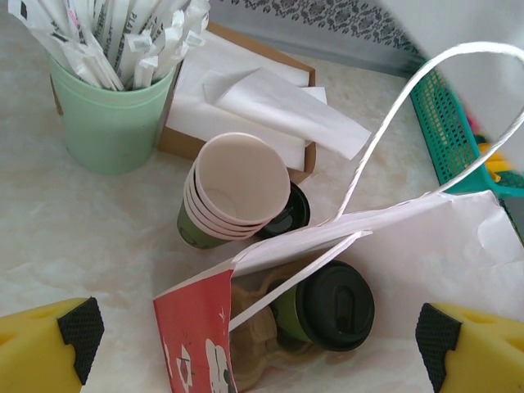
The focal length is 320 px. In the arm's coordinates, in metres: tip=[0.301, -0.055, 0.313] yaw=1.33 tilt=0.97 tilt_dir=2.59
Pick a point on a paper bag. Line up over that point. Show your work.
Paper bag: at (437, 247)
Where the gripper would land: (140, 342)
Gap right in the picture ≈ 0.205 m
Gap up in the picture ≈ 0.072 m
Picture right, in the arm's axes = (cos(yaw), sin(yaw)) = (cos(1.33), sin(1.33)) = (0.238, 0.971)
Picture up, in the arm's axes = (-sin(yaw), cos(yaw)) = (-0.971, 0.238)
Move = gap right * picture right + gap up * picture up = 0.205 * (0.238, 0.971) + 0.072 * (-0.971, 0.238) = (-0.021, 0.216) m
New position = tip + move = (0.301, -0.055) + (-0.021, 0.216) = (0.280, 0.161) m
Length of the move = sqrt((-0.021)^2 + 0.216^2) = 0.217 m
Lined up before the move (within 0.02 m)? 0.217 >= 0.02, so no
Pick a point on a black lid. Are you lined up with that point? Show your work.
Black lid: at (336, 304)
Where the gripper would land: (140, 342)
Gap right in the picture ≈ 0.163 m
Gap up in the picture ≈ 0.034 m
Picture right, in the arm's axes = (cos(yaw), sin(yaw)) = (cos(1.33), sin(1.33)) = (0.238, 0.971)
Picture up, in the arm's axes = (-sin(yaw), cos(yaw)) = (-0.971, 0.238)
Move = gap right * picture right + gap up * picture up = 0.163 * (0.238, 0.971) + 0.034 * (-0.971, 0.238) = (0.006, 0.166) m
New position = tip + move = (0.301, -0.055) + (0.006, 0.166) = (0.307, 0.111) m
Length of the move = sqrt(0.006^2 + 0.166^2) = 0.166 m
Lined up (within 0.02 m)? 0.166 >= 0.02, so no
